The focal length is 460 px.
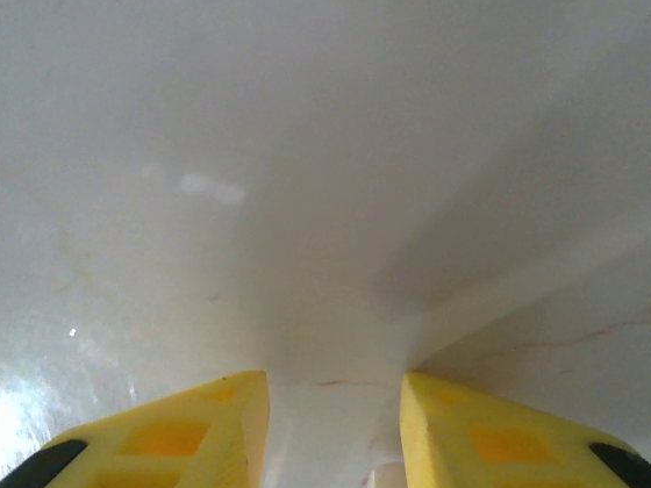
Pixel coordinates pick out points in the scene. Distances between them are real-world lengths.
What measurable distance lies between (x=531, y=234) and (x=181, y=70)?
0.059m

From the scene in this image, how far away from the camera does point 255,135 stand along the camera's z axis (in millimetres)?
71

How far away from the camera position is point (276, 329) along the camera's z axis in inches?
3.64

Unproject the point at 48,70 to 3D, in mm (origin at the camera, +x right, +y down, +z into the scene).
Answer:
(-45, -28, 73)

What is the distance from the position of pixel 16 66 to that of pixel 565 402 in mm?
113

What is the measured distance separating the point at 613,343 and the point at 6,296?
0.127m

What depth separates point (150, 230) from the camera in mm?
86

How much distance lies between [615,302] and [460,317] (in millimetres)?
24

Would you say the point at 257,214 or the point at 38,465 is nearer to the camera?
the point at 38,465

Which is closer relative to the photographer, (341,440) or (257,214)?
(257,214)

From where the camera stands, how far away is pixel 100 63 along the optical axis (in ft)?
0.231

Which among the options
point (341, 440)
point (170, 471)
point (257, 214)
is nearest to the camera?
point (170, 471)

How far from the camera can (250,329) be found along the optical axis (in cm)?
9.4

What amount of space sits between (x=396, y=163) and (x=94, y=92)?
0.050 meters

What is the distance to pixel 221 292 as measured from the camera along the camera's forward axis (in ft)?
0.296

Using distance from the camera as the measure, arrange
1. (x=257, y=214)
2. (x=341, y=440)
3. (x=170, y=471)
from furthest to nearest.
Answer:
1. (x=341, y=440)
2. (x=257, y=214)
3. (x=170, y=471)

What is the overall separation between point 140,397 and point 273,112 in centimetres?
8.5

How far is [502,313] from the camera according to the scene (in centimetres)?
7.8

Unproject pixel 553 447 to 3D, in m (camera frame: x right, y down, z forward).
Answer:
(0.032, 0.028, 0.063)

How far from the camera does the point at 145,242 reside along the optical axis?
0.288ft

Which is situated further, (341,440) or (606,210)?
(341,440)

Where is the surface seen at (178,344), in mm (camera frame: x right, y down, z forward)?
(-33, 22, 102)

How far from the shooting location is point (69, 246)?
9.3cm
